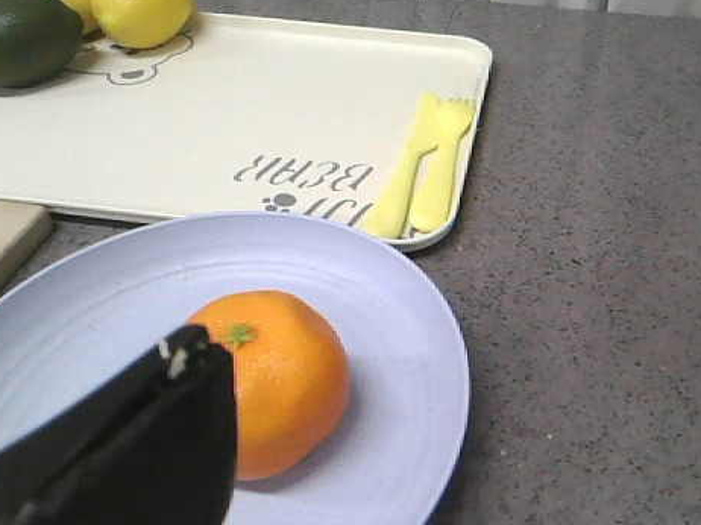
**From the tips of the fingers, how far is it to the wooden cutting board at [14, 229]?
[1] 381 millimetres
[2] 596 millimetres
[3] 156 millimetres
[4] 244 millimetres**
[1]

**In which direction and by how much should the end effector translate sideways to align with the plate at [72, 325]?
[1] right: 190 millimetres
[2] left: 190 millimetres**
[2]

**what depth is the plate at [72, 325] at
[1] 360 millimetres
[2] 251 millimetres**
[1]

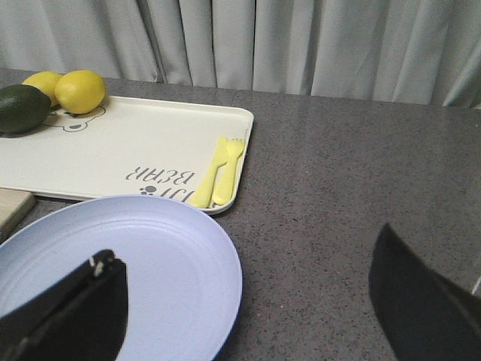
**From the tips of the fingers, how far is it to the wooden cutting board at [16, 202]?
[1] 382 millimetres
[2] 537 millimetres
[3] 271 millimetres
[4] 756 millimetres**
[1]

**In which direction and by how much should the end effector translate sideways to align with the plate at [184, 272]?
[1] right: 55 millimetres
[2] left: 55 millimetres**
[2]

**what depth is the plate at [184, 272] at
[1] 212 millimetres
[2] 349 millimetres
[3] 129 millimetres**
[2]

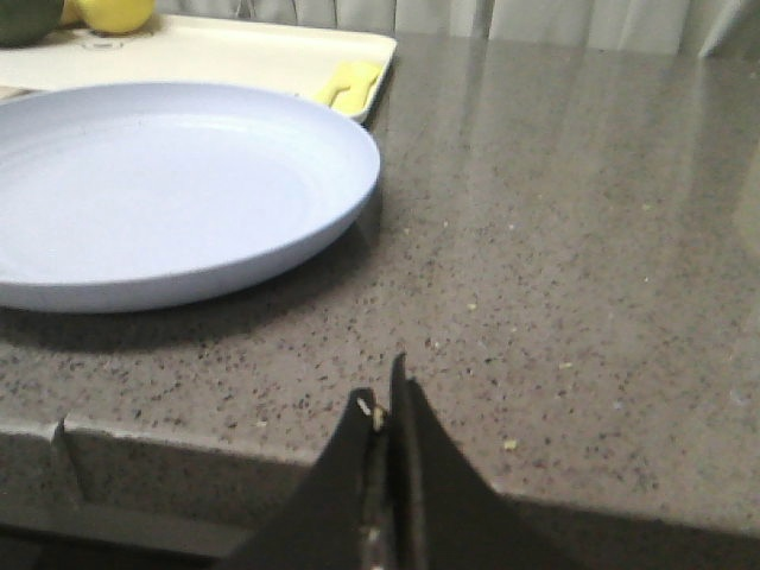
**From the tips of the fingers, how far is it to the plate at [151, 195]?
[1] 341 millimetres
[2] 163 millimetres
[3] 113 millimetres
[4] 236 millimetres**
[4]

